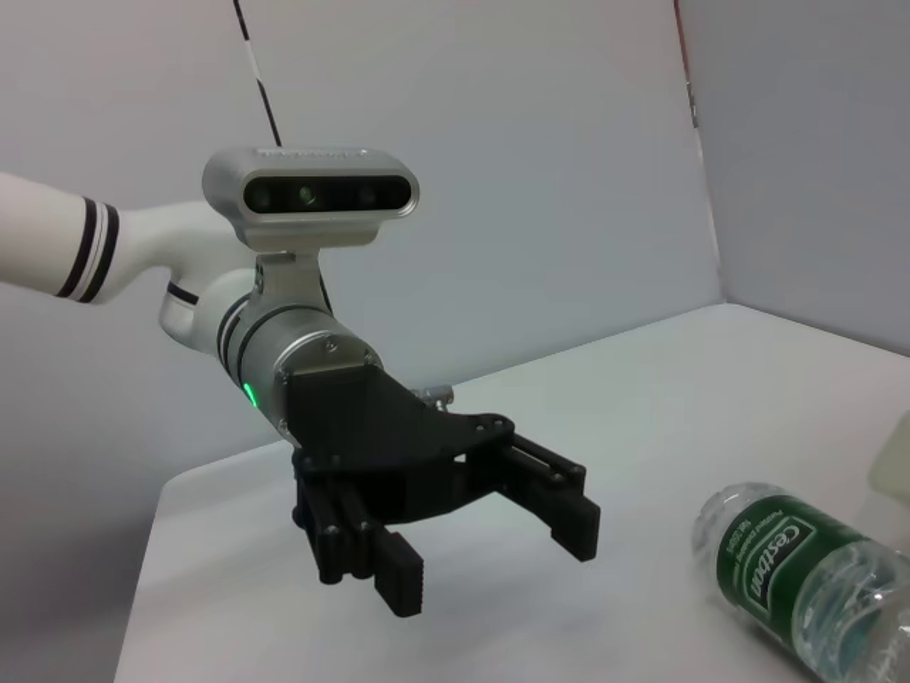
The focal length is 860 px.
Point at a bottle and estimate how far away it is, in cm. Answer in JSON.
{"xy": [805, 569], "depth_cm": 36.2}
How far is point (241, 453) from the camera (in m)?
0.830
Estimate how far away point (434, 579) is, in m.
0.524
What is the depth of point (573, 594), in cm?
47.4
